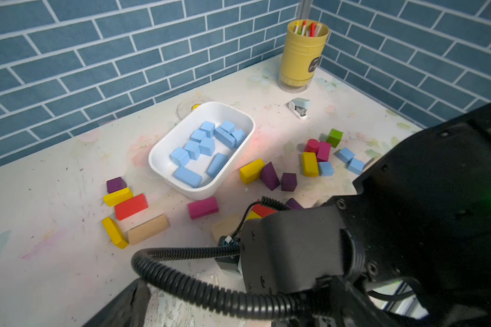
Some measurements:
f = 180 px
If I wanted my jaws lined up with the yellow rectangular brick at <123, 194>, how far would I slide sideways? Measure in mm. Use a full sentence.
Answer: Lining my fingers up with the yellow rectangular brick at <123, 194> takes a sideways move of 237 mm to the left.
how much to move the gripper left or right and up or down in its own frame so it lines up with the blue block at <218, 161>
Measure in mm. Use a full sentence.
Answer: In the gripper's frame, pointing the fingers straight at the blue block at <218, 161> calls for a shift of 45 mm to the left and 84 mm down.
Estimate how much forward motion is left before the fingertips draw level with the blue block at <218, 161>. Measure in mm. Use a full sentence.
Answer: The gripper's remaining advance to be level with the blue block at <218, 161> is 343 mm.
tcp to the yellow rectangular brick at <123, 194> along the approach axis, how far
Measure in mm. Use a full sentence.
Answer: Measured along the approach axis, the fingertips are short of the yellow rectangular brick at <123, 194> by 263 mm.
